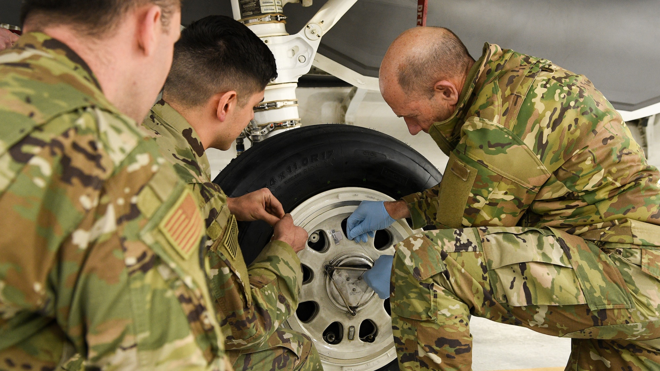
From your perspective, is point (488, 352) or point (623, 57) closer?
point (488, 352)

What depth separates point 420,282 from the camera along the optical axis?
4.15ft

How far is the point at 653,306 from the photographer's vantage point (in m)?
1.21

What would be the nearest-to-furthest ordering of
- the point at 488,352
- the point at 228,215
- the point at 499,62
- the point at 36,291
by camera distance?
the point at 36,291, the point at 228,215, the point at 499,62, the point at 488,352

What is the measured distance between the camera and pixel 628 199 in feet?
4.25

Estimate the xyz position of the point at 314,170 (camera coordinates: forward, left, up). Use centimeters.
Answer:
(162, 5, 5)

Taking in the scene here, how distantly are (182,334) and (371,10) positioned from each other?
197 cm

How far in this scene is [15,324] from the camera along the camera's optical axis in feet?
1.71

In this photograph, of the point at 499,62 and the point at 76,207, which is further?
the point at 499,62

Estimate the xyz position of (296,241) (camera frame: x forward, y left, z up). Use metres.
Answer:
(1.35, 0.10, -0.16)

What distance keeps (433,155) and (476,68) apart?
1412 mm

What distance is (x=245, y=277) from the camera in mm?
1034

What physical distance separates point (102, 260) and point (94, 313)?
6 cm

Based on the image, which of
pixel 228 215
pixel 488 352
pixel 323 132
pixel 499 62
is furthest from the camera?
pixel 488 352

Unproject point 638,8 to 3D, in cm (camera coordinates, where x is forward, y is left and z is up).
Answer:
(260, -173, 99)

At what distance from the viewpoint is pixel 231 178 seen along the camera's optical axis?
1.57 metres

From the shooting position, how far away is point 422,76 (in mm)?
1472

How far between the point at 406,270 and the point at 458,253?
6.0 inches

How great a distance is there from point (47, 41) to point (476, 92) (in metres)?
1.17

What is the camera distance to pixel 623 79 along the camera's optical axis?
2.70m

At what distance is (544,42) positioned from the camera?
2.51 meters

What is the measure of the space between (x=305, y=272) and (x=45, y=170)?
127 centimetres
